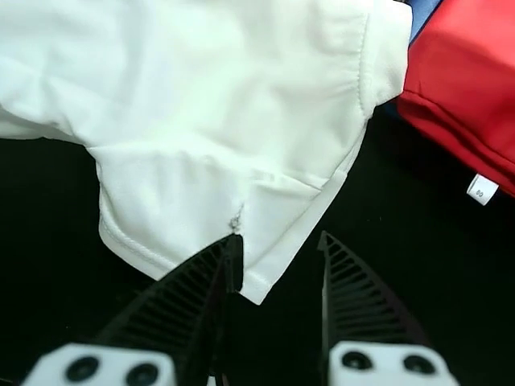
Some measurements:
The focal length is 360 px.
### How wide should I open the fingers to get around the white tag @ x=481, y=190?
about 0.015 metres

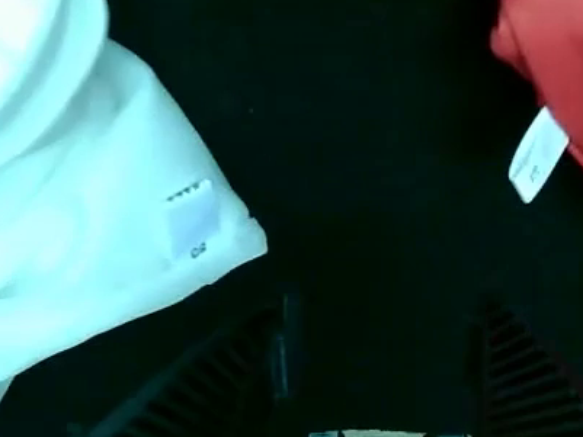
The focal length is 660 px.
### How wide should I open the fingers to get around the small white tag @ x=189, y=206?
about 0.011 metres

